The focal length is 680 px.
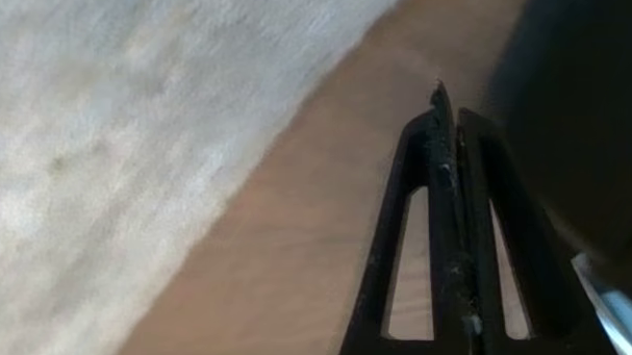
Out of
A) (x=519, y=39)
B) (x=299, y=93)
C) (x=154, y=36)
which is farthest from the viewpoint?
(x=519, y=39)

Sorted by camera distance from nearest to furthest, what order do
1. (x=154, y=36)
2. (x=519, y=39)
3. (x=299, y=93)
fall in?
(x=154, y=36) → (x=299, y=93) → (x=519, y=39)

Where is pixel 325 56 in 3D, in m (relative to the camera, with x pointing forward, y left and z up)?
(0.352, -0.006, 0.063)

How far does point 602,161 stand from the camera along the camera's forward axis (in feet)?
1.25

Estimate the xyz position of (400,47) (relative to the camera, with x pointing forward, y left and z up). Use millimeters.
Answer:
(387, -50, 76)

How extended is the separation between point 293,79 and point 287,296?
0.21 m

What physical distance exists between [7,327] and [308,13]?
0.21 m

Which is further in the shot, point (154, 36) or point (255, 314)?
point (255, 314)

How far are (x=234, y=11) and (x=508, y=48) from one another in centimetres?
22.8

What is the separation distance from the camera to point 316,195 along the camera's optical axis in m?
0.44

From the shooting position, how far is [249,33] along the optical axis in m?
0.31

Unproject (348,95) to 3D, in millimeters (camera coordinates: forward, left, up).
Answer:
(387, -20, 48)

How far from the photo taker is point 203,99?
12.58 inches

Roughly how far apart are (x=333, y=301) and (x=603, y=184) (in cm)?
26.0

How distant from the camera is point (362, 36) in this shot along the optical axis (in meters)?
0.36

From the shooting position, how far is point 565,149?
41.2cm

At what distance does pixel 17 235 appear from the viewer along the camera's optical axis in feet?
1.01

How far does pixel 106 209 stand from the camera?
0.33 m

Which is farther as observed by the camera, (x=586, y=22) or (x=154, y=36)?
(x=586, y=22)

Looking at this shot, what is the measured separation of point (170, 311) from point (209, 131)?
0.458 feet

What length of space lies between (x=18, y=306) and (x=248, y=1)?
0.594ft

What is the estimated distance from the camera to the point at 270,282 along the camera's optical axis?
18.65 inches
